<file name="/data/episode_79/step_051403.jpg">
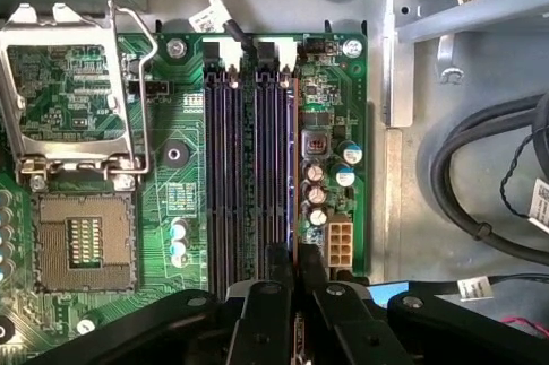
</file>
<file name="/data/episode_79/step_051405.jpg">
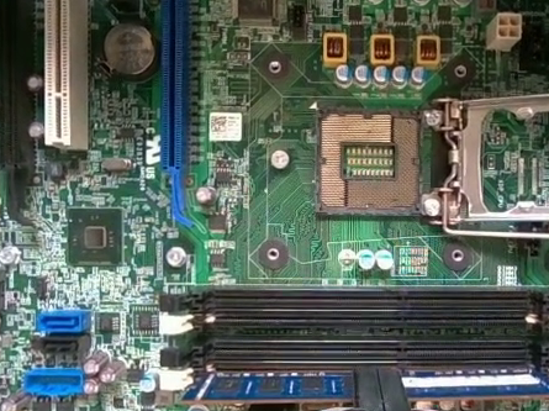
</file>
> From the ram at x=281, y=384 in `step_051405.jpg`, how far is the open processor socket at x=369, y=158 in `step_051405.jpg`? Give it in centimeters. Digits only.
9.4
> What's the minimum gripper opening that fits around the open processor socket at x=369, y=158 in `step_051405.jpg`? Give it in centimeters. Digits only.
4.1
